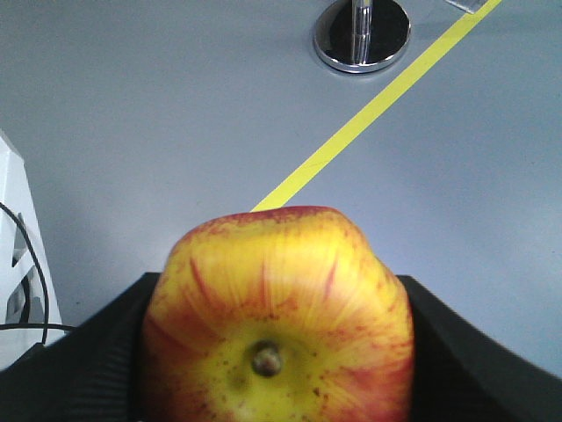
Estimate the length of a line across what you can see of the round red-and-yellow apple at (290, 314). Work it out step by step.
Actual size ≈ 6.0 cm
Edges: (146, 314), (410, 314)
Size in pixels = 410 − 146 = 264 px
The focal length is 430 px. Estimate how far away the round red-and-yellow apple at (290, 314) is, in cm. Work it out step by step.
Distance from the camera = focal length × actual size ÷ size in pixels = 430 × 6.0 ÷ 264 = 9.8 cm
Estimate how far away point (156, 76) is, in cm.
149.7
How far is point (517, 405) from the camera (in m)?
0.068
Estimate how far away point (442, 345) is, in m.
0.087
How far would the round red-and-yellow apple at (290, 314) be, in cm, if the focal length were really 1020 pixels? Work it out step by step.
Distance from the camera = focal length × actual size ÷ size in pixels = 1020 × 6.0 ÷ 264 = 23.2 cm
